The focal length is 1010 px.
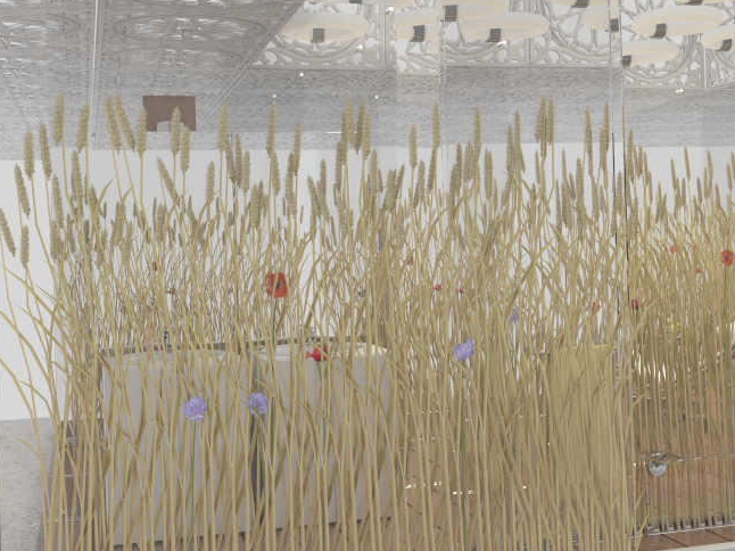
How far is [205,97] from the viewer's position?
2672 mm

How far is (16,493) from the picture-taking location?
2.57 meters

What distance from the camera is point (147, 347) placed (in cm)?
265

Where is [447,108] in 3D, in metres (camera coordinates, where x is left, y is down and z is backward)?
(-0.23, -0.47, -2.86)

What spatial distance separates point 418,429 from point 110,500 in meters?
0.85

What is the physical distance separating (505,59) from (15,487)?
5.79 ft

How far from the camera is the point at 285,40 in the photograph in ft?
8.95

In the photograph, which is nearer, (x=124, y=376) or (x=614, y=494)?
(x=124, y=376)

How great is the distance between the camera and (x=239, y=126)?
2699 millimetres

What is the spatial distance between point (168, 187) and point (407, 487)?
1.06 meters

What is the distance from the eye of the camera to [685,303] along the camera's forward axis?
450 centimetres

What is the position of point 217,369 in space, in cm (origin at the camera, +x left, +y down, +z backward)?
(40, 25, -270)

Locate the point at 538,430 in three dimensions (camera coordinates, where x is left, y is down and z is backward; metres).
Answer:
(-0.50, 0.45, -2.95)

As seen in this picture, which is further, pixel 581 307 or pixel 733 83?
pixel 733 83

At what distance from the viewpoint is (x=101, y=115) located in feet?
8.54

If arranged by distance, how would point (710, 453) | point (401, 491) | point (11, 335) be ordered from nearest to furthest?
point (11, 335) → point (401, 491) → point (710, 453)

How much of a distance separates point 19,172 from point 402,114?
3.39ft

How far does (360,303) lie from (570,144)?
0.79m

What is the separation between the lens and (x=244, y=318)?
2713mm

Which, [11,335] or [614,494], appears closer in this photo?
[11,335]

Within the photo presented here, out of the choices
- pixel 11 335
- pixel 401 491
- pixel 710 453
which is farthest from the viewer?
pixel 710 453

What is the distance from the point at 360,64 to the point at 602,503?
4.82ft

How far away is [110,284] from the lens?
8.59 ft
